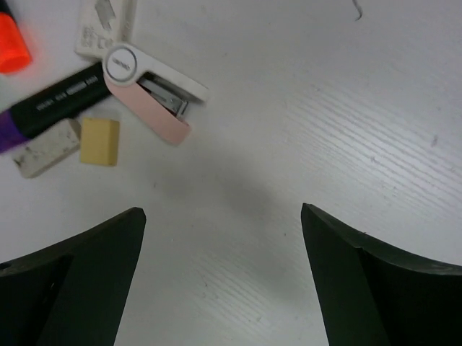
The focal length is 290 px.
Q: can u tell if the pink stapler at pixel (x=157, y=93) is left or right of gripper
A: For the pink stapler at pixel (x=157, y=93), it's left.
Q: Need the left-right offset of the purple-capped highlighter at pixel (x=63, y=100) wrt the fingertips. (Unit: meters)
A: 0.109 meters left, more or less.
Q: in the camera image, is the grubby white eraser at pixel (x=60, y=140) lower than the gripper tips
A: No.
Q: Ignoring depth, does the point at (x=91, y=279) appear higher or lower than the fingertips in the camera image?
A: The point at (x=91, y=279) is lower in the camera image.
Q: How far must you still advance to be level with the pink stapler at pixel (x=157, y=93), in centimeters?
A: 7.2 centimeters from the fingertips.
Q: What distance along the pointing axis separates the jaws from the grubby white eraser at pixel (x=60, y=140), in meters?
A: The grubby white eraser at pixel (x=60, y=140): 0.064 meters.
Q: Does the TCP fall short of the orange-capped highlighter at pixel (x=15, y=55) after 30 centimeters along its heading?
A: No.
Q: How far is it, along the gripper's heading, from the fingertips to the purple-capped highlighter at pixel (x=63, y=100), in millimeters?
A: Approx. 82 millimeters.
